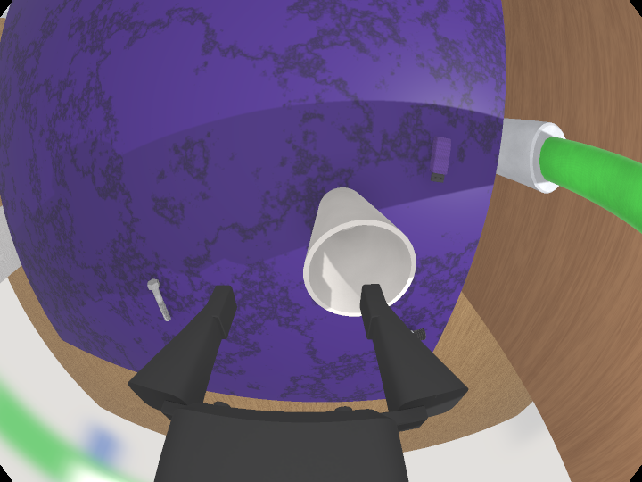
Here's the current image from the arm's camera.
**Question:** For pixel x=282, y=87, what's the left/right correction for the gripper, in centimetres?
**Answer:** left 1.7 centimetres

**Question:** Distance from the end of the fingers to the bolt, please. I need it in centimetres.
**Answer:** 24.2 centimetres

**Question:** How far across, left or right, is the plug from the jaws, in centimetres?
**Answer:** right 13.1 centimetres

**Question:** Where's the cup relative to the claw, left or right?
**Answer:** right

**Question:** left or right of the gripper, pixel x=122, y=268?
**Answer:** left

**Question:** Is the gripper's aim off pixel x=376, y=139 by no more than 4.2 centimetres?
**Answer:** no

